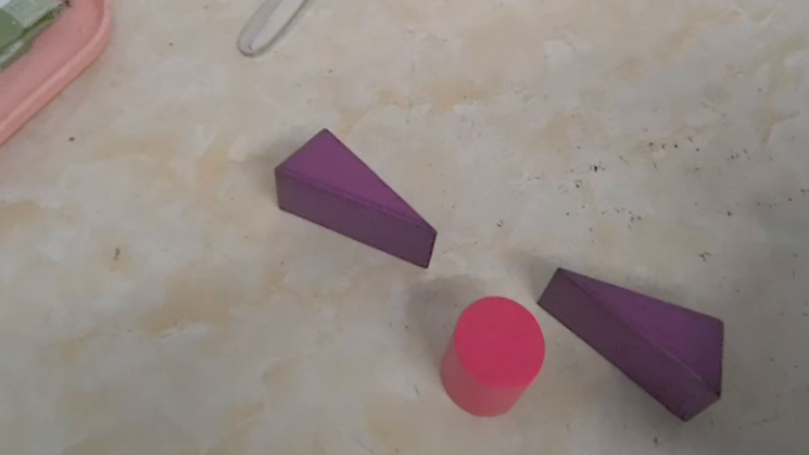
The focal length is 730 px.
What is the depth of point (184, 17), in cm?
33.7
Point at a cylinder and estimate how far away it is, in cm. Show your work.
Pixel: (491, 356)
Edge pixels: (458, 406), (524, 307)
Span in the image = √((524 − 458)² + (406 − 307)²) = 119 px
Real span ≈ 3.8 cm
Distance from the camera = focal length × real span ÷ span in the image = 730 × 3.8 ÷ 119 = 23.3 cm
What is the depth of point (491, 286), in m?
0.278
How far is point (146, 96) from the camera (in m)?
0.313
